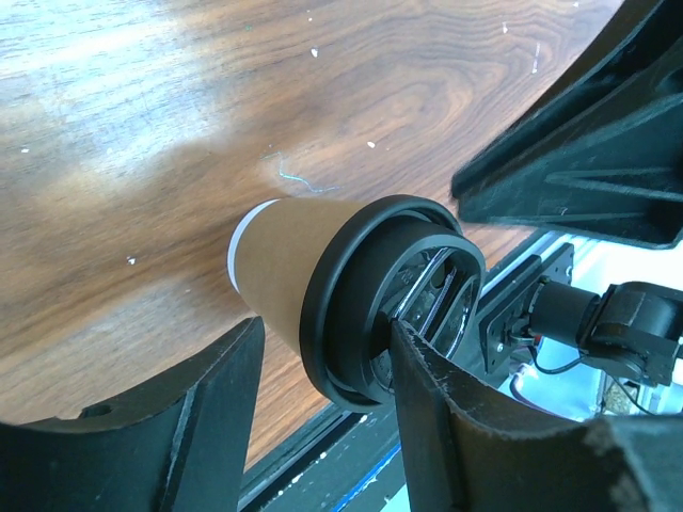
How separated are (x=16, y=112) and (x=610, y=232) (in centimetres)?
22.4

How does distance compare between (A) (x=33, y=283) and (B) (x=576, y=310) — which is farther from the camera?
(B) (x=576, y=310)

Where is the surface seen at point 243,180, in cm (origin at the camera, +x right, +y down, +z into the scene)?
(-5.2, -3.9, 20.7)

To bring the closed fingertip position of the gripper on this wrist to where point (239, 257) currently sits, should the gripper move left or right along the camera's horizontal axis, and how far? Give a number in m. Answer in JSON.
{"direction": "left", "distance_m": 0.044}

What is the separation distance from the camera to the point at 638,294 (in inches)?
15.17

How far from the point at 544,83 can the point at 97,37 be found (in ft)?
1.215

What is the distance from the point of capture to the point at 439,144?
303mm

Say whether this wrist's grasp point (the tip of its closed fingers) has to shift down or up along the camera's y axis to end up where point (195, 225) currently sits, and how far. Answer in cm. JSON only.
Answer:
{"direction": "up", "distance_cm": 4.0}

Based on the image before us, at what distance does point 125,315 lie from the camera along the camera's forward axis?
185 millimetres

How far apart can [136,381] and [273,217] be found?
10.2 centimetres

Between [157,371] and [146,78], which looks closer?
[146,78]

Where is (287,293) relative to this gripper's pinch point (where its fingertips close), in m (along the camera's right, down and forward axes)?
(-0.014, -0.012, 0.005)

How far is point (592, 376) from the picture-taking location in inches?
30.43

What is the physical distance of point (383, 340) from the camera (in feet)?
0.480

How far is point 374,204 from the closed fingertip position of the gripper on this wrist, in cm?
4.7

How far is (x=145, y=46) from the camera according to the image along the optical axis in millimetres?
163

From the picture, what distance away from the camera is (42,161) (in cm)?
15.1

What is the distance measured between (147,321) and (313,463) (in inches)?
6.76

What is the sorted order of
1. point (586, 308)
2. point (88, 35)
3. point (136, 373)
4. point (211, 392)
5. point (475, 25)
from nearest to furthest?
1. point (211, 392)
2. point (88, 35)
3. point (136, 373)
4. point (475, 25)
5. point (586, 308)

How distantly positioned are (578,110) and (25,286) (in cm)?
22.0

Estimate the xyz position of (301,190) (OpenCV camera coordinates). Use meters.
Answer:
(-0.026, -0.038, 0.232)

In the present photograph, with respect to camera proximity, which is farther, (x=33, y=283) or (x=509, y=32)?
(x=509, y=32)

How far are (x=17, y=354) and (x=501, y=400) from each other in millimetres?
179

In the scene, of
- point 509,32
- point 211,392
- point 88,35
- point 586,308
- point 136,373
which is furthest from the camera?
point 586,308

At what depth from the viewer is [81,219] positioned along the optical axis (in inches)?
6.45

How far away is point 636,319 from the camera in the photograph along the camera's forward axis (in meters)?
0.374

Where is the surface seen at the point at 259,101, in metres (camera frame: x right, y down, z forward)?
(-0.043, -0.077, 0.202)
